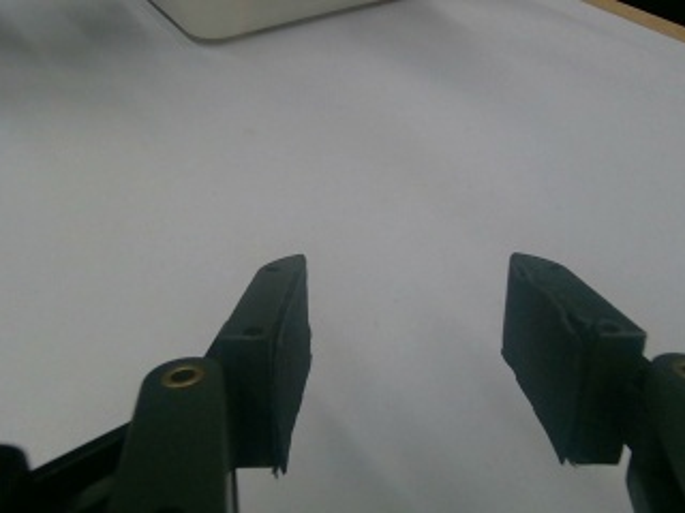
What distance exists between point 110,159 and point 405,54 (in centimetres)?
20.1

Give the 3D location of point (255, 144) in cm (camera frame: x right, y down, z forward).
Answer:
(-4.4, -5.8, 24.4)

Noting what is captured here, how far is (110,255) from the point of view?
19.2cm

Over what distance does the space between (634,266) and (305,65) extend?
22.4 centimetres

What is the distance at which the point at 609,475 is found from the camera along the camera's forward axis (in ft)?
0.46

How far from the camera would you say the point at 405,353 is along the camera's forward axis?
16.6 cm

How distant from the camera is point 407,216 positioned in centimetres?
21.2

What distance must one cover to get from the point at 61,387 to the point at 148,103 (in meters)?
0.17

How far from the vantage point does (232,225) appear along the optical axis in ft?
0.67

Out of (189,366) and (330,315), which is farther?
(330,315)

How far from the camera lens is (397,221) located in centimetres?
21.0

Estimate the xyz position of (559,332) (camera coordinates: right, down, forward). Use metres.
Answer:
(0.036, 0.013, 0.075)

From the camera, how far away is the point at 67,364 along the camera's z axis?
0.16 meters

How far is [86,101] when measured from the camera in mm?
264

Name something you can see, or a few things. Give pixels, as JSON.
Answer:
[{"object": "white tray", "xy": [245, 18]}]

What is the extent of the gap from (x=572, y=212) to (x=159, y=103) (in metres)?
0.23

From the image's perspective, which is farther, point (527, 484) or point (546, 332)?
point (527, 484)
